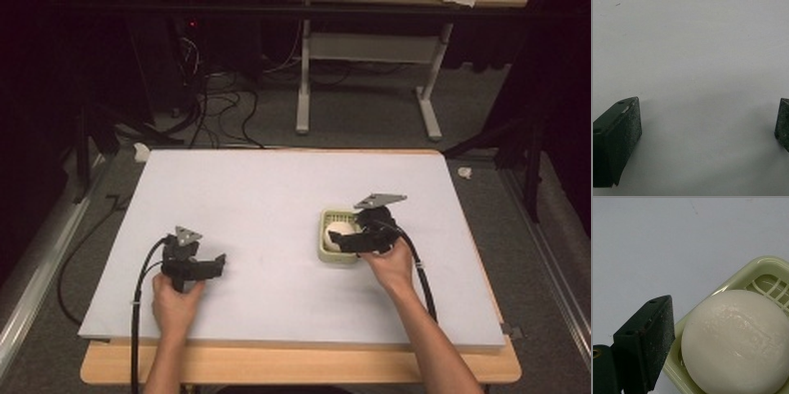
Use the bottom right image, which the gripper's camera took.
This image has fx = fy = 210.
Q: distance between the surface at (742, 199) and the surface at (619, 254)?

6.5 inches

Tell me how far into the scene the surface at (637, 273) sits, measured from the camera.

8.9 inches

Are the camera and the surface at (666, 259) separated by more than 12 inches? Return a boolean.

False

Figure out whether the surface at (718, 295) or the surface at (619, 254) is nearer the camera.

The surface at (718, 295)

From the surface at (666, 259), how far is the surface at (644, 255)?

1.1 inches

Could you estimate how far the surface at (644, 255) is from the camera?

9.4 inches

